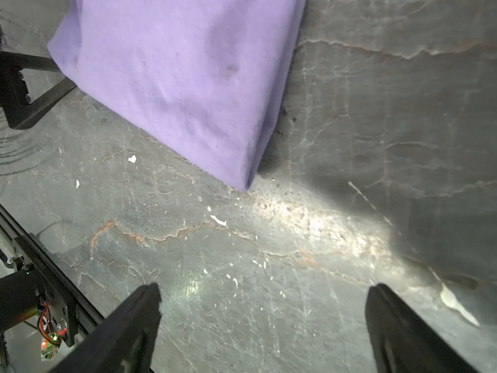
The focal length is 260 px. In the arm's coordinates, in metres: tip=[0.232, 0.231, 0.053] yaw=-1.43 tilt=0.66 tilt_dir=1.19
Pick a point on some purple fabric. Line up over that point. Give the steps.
Purple fabric: pixel (173, 42)
Going straight down, the gripper lands at: (314, 244)
Error right in the image ≈ -0.062 m
Error up in the image ≈ 0.092 m
Image right, in the arm's axes = (cos(yaw), sin(yaw)) = (cos(-1.43), sin(-1.43)) = (0.140, -0.990)
Image up, in the arm's axes = (-sin(yaw), cos(yaw)) = (0.990, 0.140)
Move = error right * image right + error up * image up = -0.062 * (0.140, -0.990) + 0.092 * (0.990, 0.140) = (0.082, 0.074) m
New position = tip + move = (0.232, 0.231) + (0.082, 0.074) = (0.314, 0.305) m
Distance to move = sqrt(0.082^2 + 0.074^2) = 0.110 m
Lined up before the move (within 0.02 m)? 0.110 >= 0.02, so no
